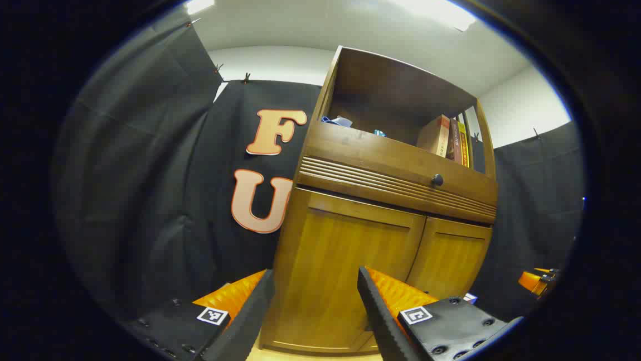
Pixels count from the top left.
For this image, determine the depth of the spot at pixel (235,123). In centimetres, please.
Relative to the camera, the spot at pixel (235,123) sits at a depth of 92.8 cm.
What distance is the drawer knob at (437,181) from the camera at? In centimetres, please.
The camera depth at the drawer knob at (437,181) is 33.0 cm.
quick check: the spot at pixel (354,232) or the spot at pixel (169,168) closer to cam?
Looking at the spot at pixel (354,232) and the spot at pixel (169,168), the camera sits closer to the spot at pixel (354,232).
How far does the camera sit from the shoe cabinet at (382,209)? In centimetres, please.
The distance between the camera and the shoe cabinet at (382,209) comes out to 32.5 cm.
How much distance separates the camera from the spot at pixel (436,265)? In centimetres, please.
The distance between the camera and the spot at pixel (436,265) comes out to 31.4 cm.
